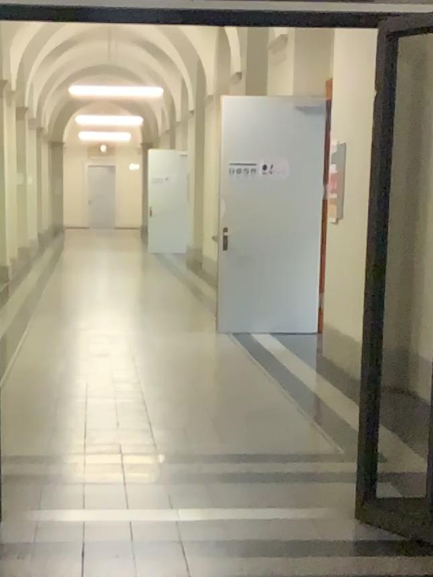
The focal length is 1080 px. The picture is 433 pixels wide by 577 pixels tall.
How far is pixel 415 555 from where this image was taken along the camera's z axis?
4.21 m

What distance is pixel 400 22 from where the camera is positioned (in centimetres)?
446

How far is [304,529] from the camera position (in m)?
4.48

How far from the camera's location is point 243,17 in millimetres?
4500

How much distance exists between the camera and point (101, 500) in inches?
189
